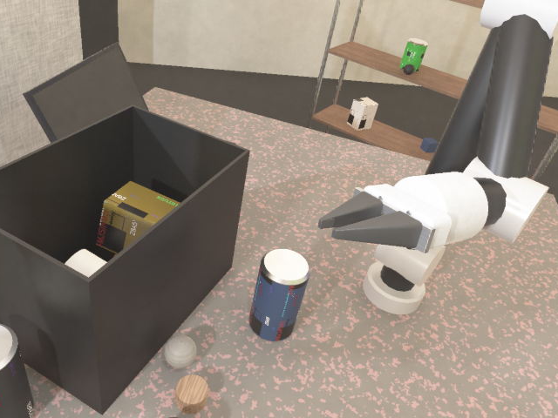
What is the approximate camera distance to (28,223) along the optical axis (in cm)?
56.7

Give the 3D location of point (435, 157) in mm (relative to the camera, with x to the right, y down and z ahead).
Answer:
(206, -69, 628)

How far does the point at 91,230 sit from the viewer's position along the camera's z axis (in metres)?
0.693

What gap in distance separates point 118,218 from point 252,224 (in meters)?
0.296

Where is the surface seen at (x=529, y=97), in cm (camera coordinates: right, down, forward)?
(26.2, -11.7, 50.6)

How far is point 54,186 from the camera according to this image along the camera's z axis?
0.585 metres

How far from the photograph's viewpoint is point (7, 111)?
3.478ft

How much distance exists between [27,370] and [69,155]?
273 millimetres

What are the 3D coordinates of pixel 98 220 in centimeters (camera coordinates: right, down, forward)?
(-27.9, 1.8, 70.2)

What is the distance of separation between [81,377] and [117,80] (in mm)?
663

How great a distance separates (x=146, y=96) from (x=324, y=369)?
87.5 cm

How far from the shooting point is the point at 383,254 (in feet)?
2.315

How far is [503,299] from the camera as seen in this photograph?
2.661ft

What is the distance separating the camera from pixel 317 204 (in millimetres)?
941

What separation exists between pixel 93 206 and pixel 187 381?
0.297 meters

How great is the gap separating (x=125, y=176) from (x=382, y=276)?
1.427 ft

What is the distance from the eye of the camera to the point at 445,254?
2.893ft

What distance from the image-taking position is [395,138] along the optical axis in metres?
2.020
